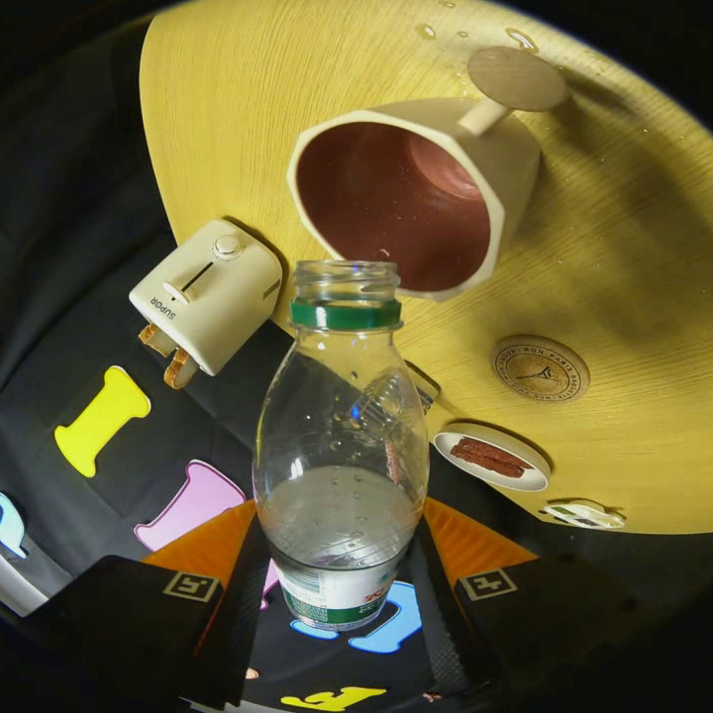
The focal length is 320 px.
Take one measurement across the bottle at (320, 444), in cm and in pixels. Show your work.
True span ~ 5.5 cm
Edge pixels: (255, 443), (426, 448)
Apparent span = sqrt((426 - 255)**2 + (448 - 443)**2) = 171 px
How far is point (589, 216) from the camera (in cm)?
10.9
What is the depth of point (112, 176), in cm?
52.8
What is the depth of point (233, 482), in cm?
57.9
